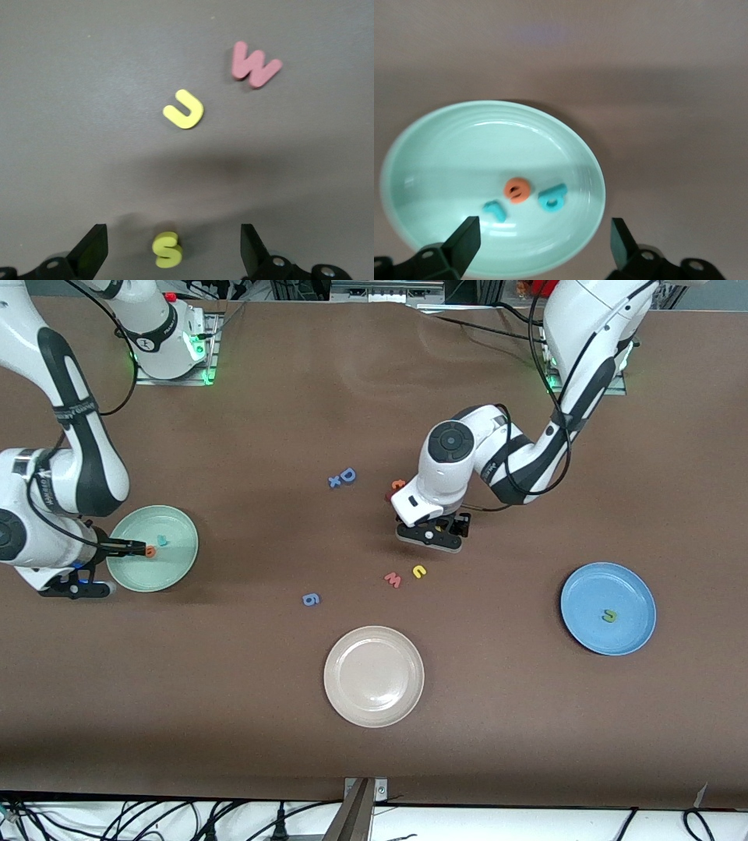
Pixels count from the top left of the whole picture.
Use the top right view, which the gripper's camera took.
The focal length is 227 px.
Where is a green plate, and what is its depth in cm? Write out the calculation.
Pixel: (445, 140)
Endpoints: (380, 190), (604, 190)
Apparent size = 604 - 380 = 224 px
Real size ≈ 19.7 cm
Distance from the camera = focal length · real size / apparent size = 227 · 19.7 / 224 = 20.0 cm
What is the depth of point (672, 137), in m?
0.222
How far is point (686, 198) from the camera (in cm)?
25.4
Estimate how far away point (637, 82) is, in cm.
19.9
